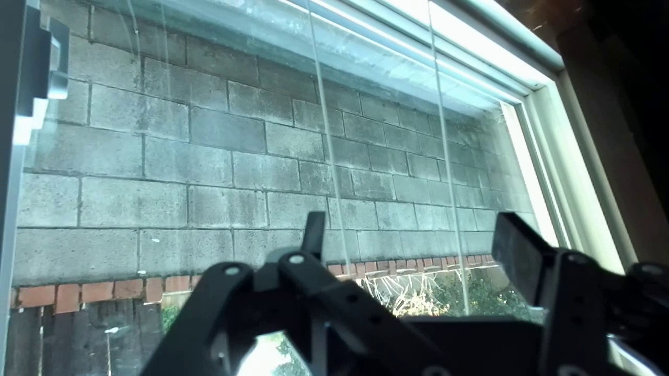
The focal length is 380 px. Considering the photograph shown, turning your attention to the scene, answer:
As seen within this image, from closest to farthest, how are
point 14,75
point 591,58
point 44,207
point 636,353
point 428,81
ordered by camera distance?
1. point 636,353
2. point 14,75
3. point 591,58
4. point 428,81
5. point 44,207

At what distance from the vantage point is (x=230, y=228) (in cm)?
177.6

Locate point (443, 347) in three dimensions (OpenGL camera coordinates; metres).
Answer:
(0.023, -0.034, -0.081)

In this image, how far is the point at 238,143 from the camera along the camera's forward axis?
1936 mm

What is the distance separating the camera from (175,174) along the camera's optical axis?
1691mm

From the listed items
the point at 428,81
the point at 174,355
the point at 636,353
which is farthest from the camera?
the point at 428,81

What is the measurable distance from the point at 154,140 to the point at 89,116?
25.4 cm

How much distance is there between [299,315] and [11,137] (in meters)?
0.143

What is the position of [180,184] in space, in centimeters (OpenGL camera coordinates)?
(-69.2, 2.4, -168.9)

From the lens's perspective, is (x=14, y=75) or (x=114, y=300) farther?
(x=114, y=300)

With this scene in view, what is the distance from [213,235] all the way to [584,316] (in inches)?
68.76

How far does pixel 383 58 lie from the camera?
539 millimetres

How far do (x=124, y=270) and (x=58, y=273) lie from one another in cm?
20.2

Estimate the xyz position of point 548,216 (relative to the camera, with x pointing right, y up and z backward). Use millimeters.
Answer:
(365, -47, -664)

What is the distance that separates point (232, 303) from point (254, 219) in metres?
1.809

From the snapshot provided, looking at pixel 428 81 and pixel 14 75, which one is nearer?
pixel 14 75

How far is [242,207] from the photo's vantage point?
1846 millimetres

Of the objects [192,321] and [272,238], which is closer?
[192,321]

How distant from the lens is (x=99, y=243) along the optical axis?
4.723 ft

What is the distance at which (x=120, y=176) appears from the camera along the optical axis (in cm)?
155.1

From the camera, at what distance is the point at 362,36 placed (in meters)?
0.483

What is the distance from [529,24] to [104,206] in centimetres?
154.7

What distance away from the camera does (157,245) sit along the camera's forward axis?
1.561 m
